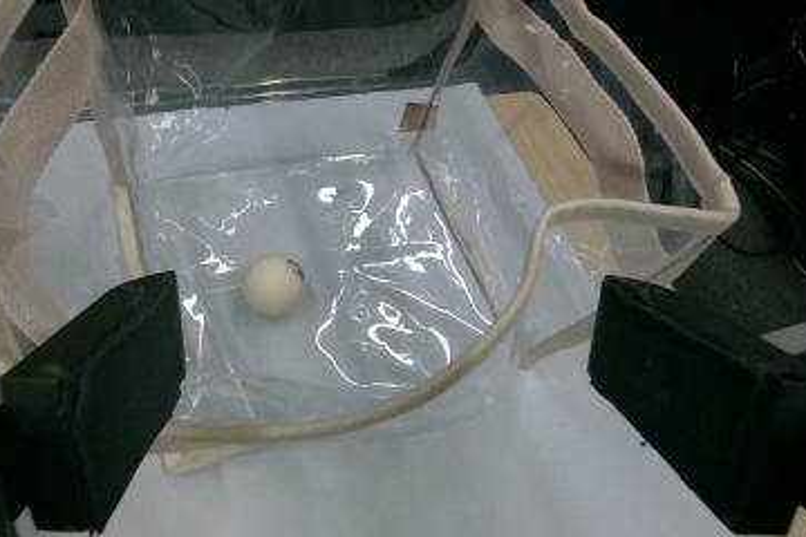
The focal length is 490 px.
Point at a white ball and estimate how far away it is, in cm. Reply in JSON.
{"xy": [272, 289], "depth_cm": 32.2}
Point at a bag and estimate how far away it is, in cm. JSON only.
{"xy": [439, 148], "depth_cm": 42.9}
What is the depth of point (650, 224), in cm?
16.1
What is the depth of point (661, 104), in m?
0.177
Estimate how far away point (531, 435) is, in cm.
32.2
